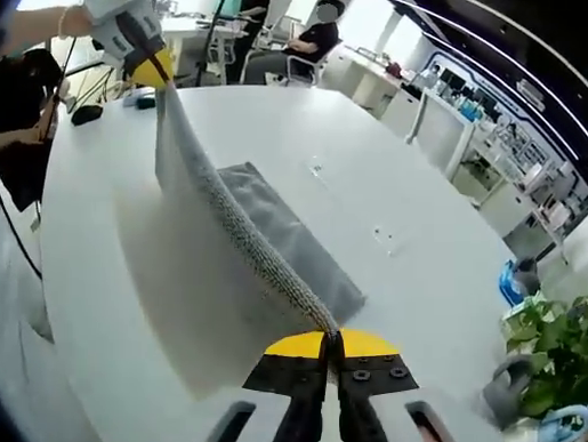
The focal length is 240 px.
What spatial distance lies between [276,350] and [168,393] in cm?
21.9

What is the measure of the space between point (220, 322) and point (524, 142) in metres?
6.877

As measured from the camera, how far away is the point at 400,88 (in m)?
2.295

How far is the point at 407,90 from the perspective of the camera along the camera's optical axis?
7.438 feet

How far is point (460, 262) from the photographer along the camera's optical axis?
1.649 ft

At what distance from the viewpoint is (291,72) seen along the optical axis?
1886mm

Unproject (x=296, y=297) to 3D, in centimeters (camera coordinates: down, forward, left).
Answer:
(4.0, 12.2, -0.1)

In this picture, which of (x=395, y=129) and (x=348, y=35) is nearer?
(x=395, y=129)

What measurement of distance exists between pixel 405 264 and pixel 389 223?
0.350 ft

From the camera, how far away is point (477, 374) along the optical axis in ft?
0.970

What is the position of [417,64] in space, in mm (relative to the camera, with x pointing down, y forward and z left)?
(-4447, 5066, -3282)

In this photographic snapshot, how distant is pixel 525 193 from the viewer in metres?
1.704

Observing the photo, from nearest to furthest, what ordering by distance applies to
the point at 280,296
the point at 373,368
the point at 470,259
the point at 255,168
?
the point at 373,368 < the point at 280,296 < the point at 255,168 < the point at 470,259

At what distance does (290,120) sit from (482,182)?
15.951ft

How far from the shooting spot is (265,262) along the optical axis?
13.2cm

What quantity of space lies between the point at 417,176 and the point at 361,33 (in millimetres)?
5394

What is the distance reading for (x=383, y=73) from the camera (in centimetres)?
274.8

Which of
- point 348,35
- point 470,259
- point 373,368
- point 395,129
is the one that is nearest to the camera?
point 373,368

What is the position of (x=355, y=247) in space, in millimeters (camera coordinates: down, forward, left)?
(47, 423, -110)

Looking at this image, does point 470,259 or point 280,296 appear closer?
point 280,296

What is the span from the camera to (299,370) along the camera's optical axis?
0.073 meters

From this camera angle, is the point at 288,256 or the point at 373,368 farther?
the point at 288,256

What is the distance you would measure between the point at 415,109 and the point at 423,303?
8.289 feet
